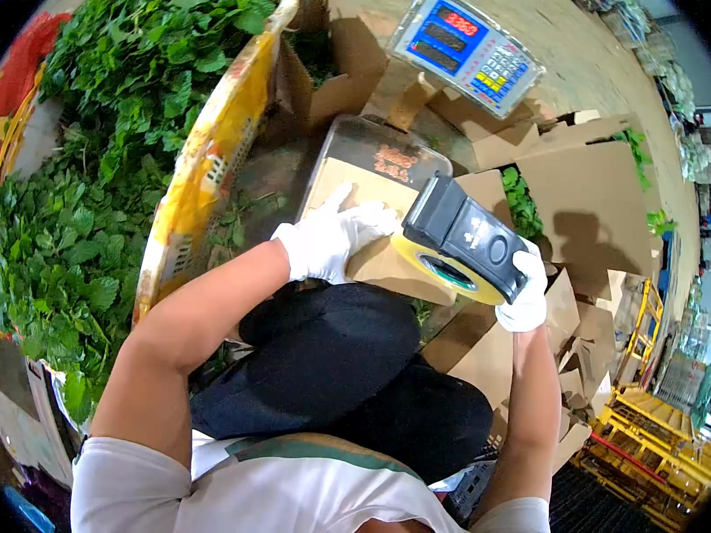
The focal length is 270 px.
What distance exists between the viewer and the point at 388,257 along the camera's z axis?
15.00 inches

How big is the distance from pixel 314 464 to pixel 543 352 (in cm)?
27.6

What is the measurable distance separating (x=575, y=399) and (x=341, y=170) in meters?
1.028

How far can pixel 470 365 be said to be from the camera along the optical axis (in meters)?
0.599

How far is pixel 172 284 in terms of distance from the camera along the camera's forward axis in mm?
344

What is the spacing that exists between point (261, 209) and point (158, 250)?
1.183ft

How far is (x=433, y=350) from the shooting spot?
0.678m

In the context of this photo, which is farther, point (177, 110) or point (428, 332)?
point (428, 332)

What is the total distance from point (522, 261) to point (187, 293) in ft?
1.071

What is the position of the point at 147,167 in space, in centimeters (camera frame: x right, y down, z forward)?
(-32.6, -15.7, 31.4)

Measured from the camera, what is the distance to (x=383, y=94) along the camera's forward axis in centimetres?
60.5

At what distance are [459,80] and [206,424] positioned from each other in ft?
2.117

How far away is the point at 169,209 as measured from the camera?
22.9 cm

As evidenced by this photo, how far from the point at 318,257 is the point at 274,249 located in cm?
5.1

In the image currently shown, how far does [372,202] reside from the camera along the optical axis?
1.213 feet

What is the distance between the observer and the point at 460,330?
0.660 m

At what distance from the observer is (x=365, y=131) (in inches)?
20.83

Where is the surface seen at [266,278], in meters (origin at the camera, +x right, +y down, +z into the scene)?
(-0.094, 0.013, 0.276)

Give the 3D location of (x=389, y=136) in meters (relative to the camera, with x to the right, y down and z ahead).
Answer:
(0.073, -0.280, 0.539)
